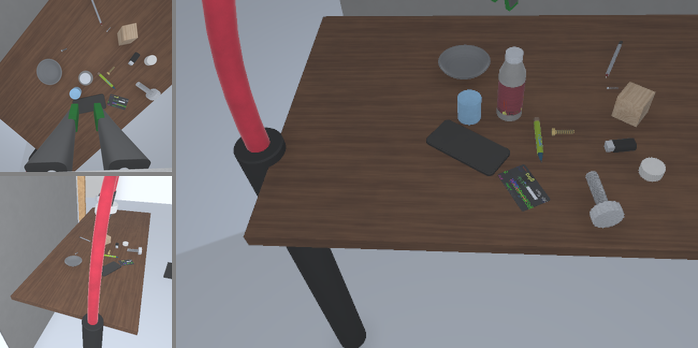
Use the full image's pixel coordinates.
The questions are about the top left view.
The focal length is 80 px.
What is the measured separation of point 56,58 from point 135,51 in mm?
336

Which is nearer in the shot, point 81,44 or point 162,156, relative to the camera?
point 81,44

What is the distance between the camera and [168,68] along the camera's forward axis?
13.58 inches

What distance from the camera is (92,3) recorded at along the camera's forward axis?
1.057 feet

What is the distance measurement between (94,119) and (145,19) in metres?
0.471

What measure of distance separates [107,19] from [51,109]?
0.453 meters

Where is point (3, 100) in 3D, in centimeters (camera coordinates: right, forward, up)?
(-38.7, 38.0, -6.6)

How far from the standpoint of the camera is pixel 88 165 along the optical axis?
1.467 metres

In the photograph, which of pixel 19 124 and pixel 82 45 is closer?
pixel 82 45

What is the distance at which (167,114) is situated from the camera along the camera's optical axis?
1.318 m

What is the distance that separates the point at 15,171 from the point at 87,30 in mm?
2551

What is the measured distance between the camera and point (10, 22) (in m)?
0.444

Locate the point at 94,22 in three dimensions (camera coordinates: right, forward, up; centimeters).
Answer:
(3.3, 33.0, 25.7)

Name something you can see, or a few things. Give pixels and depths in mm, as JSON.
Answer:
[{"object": "bolt", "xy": [110, 71], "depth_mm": 343}, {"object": "bowl", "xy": [49, 71], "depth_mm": 355}, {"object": "bottle", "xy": [85, 78], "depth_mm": 218}, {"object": "pen", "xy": [105, 80], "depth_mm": 346}, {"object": "cylinder", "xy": [75, 93], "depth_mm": 318}, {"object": "phone", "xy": [89, 103], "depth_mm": 363}]

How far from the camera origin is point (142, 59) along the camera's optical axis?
343mm

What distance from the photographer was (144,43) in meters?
0.335

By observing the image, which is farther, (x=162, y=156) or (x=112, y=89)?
(x=162, y=156)

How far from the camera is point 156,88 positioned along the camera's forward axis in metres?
0.356
